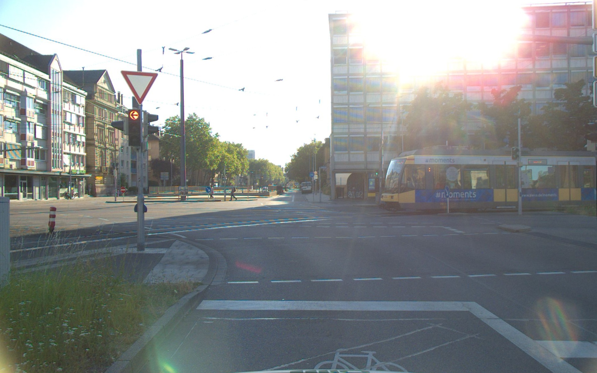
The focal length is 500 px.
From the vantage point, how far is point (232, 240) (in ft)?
46.4

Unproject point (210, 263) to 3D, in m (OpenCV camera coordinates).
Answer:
(-1.84, 1.51, 9.88)

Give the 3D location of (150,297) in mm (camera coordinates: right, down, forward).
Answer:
(-1820, 1287, 5963)

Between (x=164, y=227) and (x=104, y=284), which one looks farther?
(x=164, y=227)

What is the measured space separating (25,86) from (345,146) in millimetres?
41144

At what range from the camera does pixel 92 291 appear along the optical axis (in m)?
5.10

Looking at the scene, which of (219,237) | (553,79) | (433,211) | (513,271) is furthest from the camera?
(553,79)

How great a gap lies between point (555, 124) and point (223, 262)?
4567 centimetres

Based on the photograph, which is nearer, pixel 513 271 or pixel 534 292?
pixel 534 292

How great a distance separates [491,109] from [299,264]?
4293 cm

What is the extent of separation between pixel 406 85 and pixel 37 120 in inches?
1899

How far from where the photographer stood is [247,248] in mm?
12283

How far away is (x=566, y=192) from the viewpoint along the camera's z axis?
93.4 ft

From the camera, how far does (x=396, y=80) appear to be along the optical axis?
54881 mm

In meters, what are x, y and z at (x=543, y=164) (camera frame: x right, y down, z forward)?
(13.43, -1.01, 28.04)

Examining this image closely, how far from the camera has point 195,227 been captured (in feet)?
61.5

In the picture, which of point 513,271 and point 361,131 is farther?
point 361,131

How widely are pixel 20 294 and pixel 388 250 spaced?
866 cm

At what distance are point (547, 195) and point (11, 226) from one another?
28197mm

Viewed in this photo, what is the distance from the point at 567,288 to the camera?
760cm

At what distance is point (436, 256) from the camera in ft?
36.4

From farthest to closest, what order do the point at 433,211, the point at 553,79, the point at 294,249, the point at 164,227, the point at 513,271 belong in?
the point at 553,79 → the point at 433,211 → the point at 164,227 → the point at 294,249 → the point at 513,271

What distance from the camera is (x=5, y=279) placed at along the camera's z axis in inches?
214
